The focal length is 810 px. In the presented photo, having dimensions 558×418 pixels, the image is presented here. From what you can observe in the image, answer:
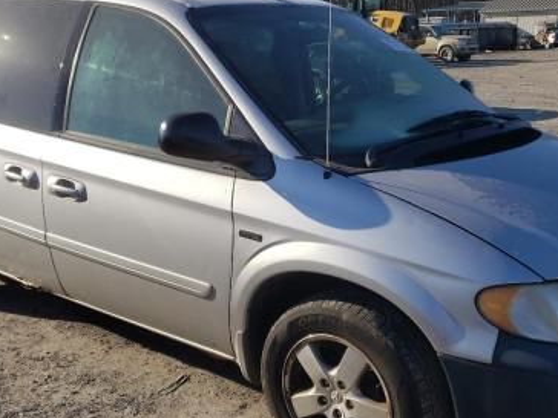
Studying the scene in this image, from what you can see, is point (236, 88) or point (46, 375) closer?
point (236, 88)

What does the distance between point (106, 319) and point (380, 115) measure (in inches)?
82.8

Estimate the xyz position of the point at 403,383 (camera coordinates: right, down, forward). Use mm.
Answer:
(430, 602, 2771)

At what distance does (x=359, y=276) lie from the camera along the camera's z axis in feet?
9.26

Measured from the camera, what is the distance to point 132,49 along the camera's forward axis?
3.70m

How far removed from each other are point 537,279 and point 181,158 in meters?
1.49

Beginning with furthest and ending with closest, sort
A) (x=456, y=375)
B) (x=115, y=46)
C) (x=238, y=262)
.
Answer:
(x=115, y=46)
(x=238, y=262)
(x=456, y=375)

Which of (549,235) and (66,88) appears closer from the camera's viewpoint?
(549,235)

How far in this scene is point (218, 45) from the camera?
347cm

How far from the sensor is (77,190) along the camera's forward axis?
3676mm

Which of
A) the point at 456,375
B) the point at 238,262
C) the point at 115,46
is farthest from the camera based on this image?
the point at 115,46

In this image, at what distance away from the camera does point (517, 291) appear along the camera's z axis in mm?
2613

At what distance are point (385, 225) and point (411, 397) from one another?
23.6 inches

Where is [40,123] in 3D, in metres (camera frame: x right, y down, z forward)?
(-1.16, -0.42, 3.90)

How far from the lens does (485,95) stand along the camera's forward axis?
19.6 metres

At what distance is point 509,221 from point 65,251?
82.9 inches

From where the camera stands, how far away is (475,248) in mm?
2686

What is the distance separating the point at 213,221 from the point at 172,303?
492 mm

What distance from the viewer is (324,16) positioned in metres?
4.19

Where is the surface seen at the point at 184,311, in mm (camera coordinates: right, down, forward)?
(-408, 444, 3467)

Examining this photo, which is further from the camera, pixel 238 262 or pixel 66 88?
pixel 66 88

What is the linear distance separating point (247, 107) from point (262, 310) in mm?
818

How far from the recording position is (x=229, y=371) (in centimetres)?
403
